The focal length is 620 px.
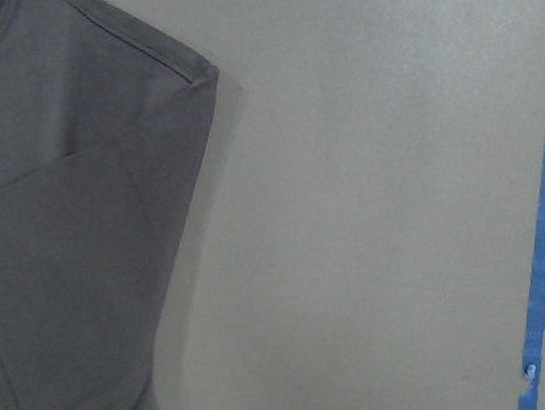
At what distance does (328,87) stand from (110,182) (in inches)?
5.42

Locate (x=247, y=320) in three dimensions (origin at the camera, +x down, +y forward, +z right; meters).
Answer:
(0.066, 0.350, -0.015)

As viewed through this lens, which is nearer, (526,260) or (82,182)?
(526,260)

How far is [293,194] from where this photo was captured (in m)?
0.353

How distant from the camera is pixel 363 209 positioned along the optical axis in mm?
349

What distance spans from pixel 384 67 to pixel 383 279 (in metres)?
0.119

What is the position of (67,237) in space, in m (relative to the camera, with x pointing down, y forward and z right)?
(0.019, 0.362, -0.120)

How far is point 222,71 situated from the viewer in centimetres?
36.3

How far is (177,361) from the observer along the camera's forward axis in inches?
13.84

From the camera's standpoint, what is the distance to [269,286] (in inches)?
13.80

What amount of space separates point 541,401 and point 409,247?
0.110m

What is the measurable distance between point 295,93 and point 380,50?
5.4 centimetres

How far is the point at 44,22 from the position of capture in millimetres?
373

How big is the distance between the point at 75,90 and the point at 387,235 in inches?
7.90

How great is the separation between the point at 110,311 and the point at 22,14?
18.5cm

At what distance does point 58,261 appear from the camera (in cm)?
36.1

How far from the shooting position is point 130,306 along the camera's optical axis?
35.6 cm

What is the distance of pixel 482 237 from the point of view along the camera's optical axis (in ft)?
1.122

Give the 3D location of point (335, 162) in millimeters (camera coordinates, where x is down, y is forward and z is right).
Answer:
(-24, 353, 36)
